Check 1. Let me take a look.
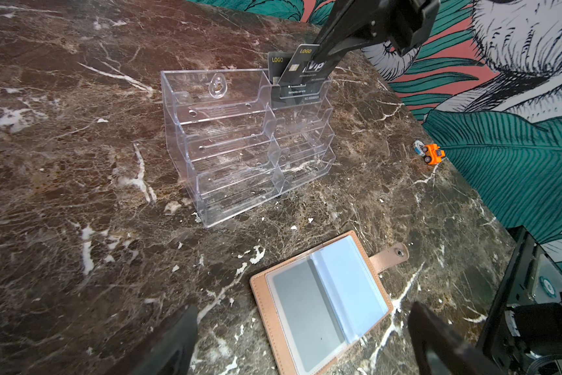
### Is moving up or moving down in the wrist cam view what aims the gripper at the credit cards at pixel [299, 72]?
Up, in the image.

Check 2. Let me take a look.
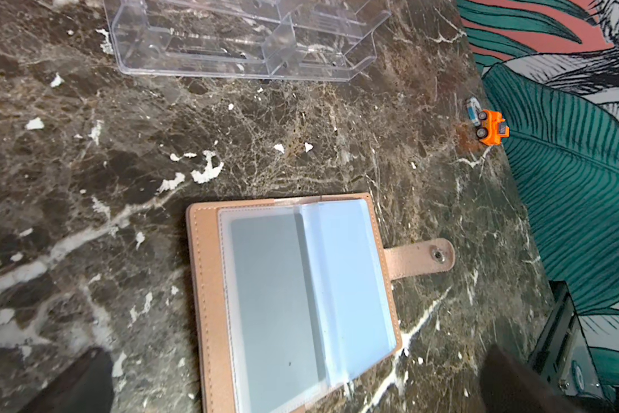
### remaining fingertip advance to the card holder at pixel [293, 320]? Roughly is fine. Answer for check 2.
Roughly 8 centimetres.

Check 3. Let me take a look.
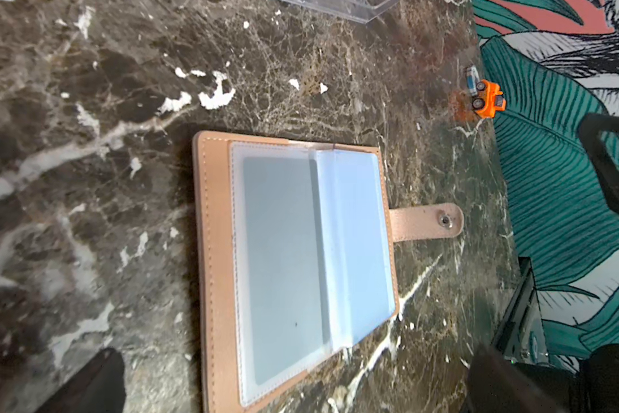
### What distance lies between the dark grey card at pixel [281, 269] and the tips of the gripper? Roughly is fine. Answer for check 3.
That's about 7 centimetres.

